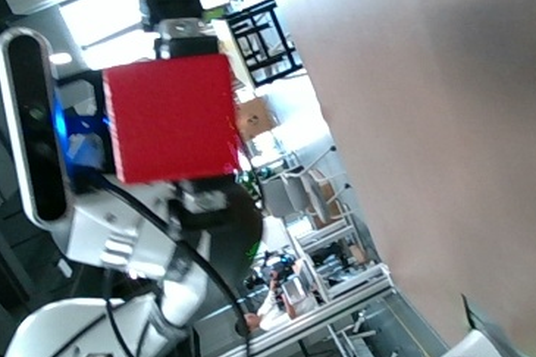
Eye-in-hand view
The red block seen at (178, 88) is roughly six centimetres across.
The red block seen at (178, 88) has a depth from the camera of thirty centimetres.
